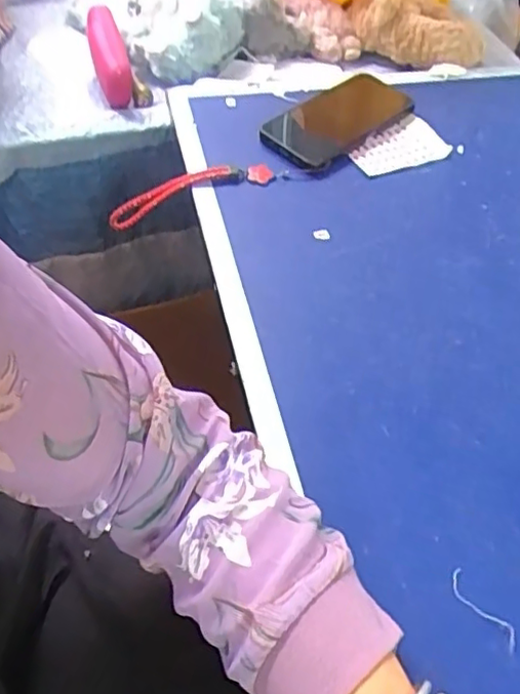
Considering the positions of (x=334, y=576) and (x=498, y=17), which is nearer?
(x=334, y=576)

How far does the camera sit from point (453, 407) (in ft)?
1.492

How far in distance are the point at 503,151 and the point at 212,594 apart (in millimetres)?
524

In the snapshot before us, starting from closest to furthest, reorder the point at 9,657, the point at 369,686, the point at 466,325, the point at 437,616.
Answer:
the point at 369,686
the point at 437,616
the point at 9,657
the point at 466,325

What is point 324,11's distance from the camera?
2.440ft

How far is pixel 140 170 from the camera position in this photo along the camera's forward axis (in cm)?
68.1

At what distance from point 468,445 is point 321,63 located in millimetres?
496

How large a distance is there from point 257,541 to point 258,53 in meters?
0.567

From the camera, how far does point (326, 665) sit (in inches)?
11.39

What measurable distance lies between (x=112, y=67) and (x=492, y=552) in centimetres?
57.3

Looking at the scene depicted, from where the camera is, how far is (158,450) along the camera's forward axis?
1.096 ft

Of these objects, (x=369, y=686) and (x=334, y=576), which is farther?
(x=334, y=576)

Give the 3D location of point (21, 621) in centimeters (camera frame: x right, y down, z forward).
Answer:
(-16.2, 18.7, 43.4)

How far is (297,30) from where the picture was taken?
730mm

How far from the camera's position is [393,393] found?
461 millimetres

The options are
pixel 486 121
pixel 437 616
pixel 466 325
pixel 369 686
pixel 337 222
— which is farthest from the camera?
pixel 486 121

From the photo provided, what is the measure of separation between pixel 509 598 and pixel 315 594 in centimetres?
13.8

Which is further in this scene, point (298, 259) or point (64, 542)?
point (298, 259)

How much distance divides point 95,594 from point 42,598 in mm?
38

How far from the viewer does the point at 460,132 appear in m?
0.638

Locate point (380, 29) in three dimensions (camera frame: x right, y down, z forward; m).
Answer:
(0.134, -0.356, 0.716)

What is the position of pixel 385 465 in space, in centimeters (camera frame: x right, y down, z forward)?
(8.4, 8.0, 42.4)

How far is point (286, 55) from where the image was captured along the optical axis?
720mm
